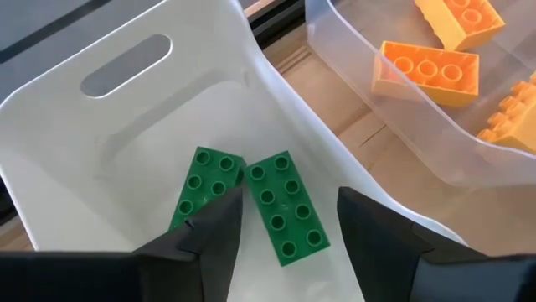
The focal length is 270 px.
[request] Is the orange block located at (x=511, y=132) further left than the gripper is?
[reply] No
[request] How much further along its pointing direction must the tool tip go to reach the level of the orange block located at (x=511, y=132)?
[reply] 6.3 cm
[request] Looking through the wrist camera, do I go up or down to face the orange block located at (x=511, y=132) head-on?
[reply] Up
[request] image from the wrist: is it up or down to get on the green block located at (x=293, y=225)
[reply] Down
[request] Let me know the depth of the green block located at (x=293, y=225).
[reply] 16.4 cm
